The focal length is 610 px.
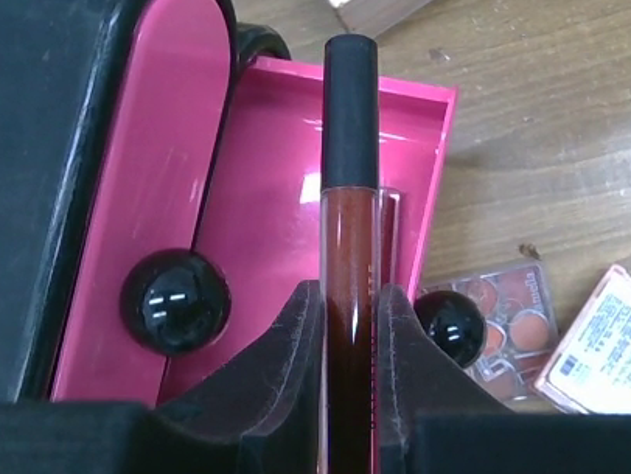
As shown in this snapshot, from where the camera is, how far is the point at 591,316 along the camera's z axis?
0.870 feet

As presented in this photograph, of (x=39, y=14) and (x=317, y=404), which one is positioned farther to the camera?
(x=39, y=14)

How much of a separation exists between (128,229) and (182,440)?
0.136 metres

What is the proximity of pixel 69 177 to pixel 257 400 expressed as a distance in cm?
9.3

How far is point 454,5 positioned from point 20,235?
0.244 m

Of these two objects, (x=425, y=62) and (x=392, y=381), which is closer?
(x=392, y=381)

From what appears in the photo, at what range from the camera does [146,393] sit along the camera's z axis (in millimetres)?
199

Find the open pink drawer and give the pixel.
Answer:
(420, 174)

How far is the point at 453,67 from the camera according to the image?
309 mm

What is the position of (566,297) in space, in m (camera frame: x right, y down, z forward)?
(0.122, 0.030, 0.286)

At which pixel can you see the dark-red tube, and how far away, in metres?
[347, 230], 0.133 metres

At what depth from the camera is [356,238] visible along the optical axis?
13.3cm

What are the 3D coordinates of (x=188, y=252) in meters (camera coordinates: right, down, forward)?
(-0.035, 0.004, 0.177)

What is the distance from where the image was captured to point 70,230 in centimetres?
15.3

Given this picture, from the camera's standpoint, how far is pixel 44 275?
0.496ft

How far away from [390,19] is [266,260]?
0.147 meters

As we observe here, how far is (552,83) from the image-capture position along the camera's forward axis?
0.964 ft

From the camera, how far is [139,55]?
6.20 inches

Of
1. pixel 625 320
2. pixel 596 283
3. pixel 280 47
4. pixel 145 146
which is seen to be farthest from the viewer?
pixel 596 283
